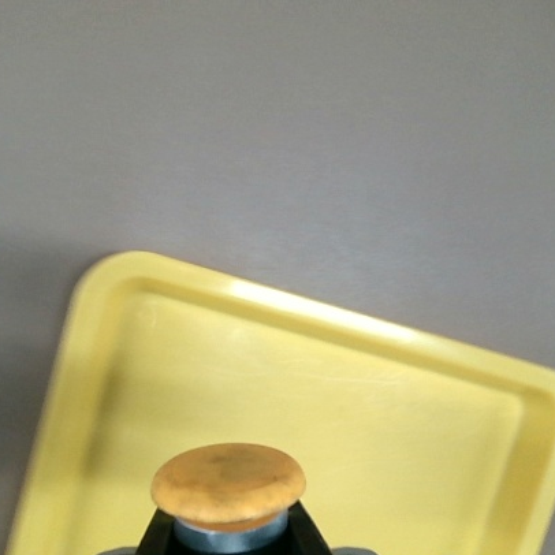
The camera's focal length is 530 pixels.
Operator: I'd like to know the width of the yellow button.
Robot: roughly 0.037 metres
